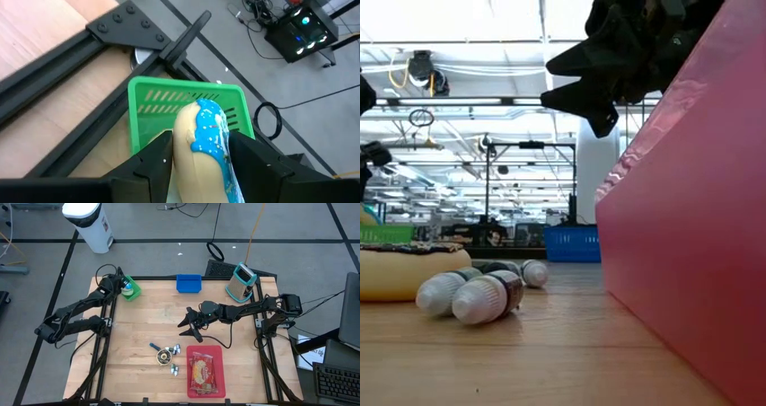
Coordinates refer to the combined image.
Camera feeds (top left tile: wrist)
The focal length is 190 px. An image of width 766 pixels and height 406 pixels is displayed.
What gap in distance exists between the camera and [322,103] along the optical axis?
2.184 metres

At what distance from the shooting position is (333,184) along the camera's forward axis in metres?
0.040

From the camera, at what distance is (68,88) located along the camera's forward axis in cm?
16.6

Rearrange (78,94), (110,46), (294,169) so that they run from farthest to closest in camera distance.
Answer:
(110,46), (78,94), (294,169)

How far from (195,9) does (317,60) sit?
6.412 feet

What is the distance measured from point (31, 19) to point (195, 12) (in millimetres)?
1596

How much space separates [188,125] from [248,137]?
0.031m

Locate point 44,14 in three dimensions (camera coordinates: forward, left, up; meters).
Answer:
(0.168, 0.120, 0.077)

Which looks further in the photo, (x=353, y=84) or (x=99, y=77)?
(x=353, y=84)

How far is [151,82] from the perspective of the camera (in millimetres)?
144

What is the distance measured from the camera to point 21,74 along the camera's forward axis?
0.136 m

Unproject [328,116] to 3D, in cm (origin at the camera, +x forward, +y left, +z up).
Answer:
(216.4, -174.0, -16.7)

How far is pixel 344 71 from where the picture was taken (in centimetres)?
284.5

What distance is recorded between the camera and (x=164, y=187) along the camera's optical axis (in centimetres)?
8.2

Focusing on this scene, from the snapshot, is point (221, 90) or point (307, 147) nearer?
point (221, 90)

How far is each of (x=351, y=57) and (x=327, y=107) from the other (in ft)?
5.605

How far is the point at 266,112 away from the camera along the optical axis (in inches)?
61.78
